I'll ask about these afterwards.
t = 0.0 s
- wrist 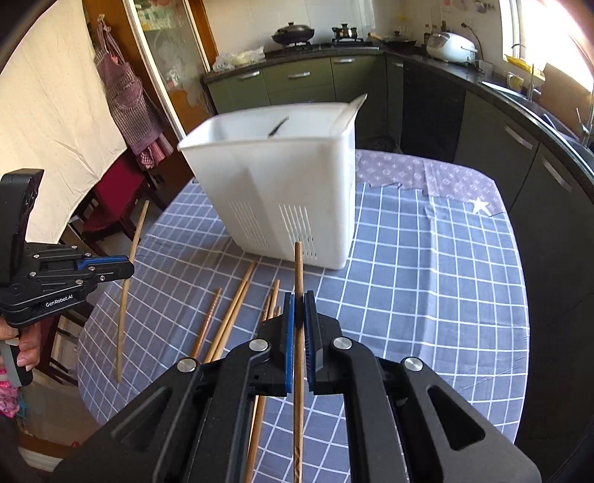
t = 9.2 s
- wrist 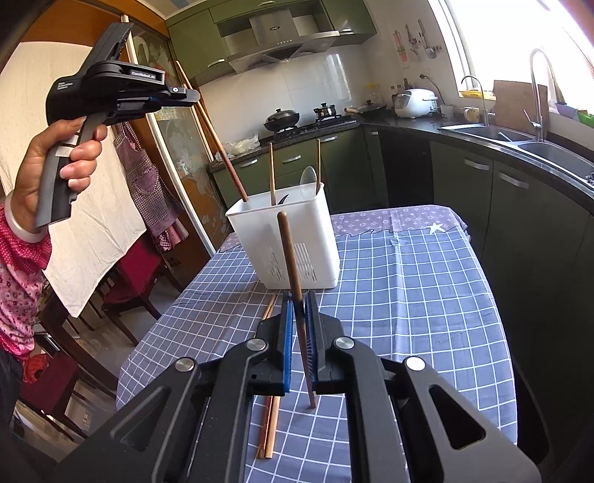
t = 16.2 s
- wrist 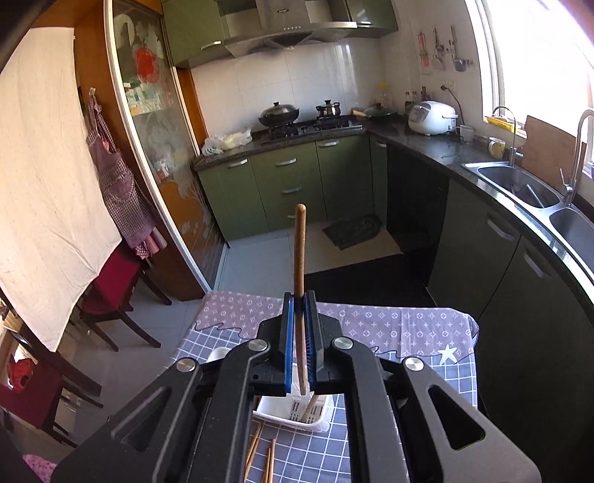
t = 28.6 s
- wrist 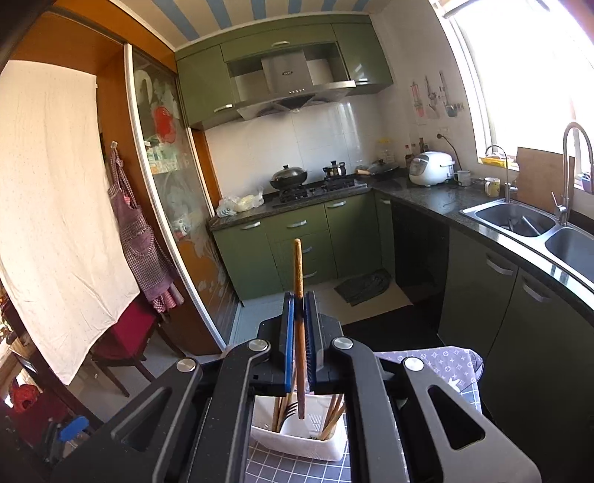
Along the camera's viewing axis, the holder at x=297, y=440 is 19.4 cm out.
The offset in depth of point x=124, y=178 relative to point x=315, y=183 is -107.9 cm.
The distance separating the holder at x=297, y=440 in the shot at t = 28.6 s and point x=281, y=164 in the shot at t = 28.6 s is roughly 210.0 cm.
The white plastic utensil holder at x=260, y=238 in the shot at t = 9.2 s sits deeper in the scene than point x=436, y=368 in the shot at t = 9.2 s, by 14.0 cm.
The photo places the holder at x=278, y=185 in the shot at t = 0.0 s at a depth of 16.7 cm.
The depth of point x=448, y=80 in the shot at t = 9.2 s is 97.1 cm.
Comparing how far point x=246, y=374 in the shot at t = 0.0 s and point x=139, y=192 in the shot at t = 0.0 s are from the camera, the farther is point x=139, y=192 in the shot at t = 0.0 s.
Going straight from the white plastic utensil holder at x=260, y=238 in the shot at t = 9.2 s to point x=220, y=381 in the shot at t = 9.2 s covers 28.1 cm.
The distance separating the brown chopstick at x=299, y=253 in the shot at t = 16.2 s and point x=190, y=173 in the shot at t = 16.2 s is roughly 162.1 cm.
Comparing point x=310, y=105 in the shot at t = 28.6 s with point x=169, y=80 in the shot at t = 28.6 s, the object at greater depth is point x=310, y=105 in the shot at t = 28.6 s.
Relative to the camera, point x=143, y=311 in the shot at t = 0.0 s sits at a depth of 25.8 cm.
